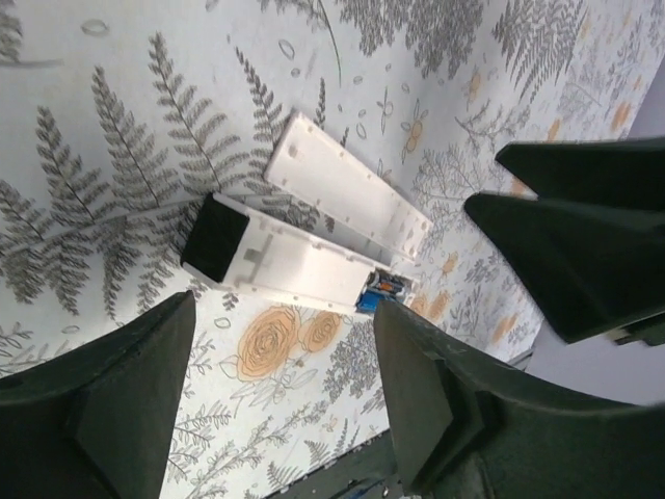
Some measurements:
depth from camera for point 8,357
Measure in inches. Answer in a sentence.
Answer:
Measured from the camera, point 8,357 is 4.8 in away.
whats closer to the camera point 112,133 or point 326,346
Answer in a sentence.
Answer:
Weighing point 112,133 against point 326,346 for camera distance, the nearer is point 112,133.
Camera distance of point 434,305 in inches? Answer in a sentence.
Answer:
Measured from the camera, point 434,305 is 14.1 in away.
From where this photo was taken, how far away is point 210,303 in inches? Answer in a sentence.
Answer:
The estimated depth of point 210,303 from the camera is 6.9 in.
